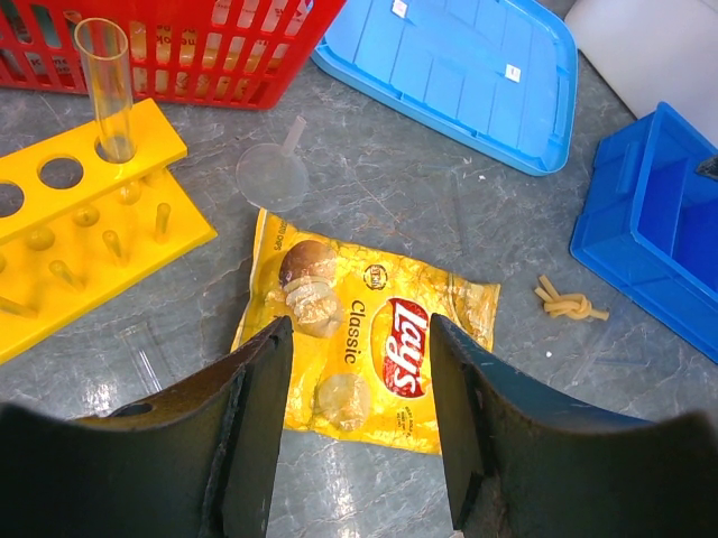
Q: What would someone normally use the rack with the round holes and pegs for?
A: Holding test tubes
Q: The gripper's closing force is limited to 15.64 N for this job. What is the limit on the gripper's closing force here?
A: The closing force is limited to 15.64 N.
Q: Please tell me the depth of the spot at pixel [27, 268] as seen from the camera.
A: Approximately 29.0 cm
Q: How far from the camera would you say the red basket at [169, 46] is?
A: Approximately 28.8 cm
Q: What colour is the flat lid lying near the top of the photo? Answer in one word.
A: Blue
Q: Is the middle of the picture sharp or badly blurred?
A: Fairly sharp
